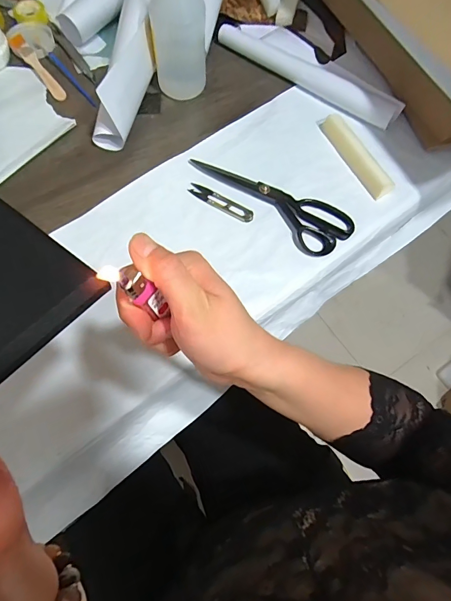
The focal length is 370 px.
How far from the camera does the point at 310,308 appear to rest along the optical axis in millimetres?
554

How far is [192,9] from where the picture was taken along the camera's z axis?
0.49 meters

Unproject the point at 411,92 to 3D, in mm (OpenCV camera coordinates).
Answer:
(295, -331, 593)

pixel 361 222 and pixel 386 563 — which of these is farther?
pixel 361 222

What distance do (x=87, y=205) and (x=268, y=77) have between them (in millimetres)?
379

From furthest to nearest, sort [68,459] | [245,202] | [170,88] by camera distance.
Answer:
[170,88] → [245,202] → [68,459]

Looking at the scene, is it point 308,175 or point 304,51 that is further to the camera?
point 304,51

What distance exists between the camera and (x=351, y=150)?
56.7 centimetres

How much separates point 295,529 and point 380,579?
0.08 meters

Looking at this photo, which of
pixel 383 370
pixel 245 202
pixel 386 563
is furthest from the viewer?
pixel 383 370

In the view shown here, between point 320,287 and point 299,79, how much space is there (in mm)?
356

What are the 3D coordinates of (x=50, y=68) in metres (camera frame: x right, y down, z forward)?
(-0.282, -0.375, 0.602)

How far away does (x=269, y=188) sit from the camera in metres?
0.53

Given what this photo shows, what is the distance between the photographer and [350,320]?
125.3 cm

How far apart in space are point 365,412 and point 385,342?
1017mm

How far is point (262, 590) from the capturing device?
0.25 m

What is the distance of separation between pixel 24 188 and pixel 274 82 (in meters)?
0.43

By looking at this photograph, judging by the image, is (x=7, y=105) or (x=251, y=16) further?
(x=251, y=16)

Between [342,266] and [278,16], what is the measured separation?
472mm

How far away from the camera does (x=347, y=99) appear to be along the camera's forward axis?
58.9cm

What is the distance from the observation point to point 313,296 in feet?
1.77

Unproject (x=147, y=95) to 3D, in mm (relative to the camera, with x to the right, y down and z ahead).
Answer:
(-125, -331, 600)

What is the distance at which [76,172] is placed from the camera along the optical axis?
1.800ft
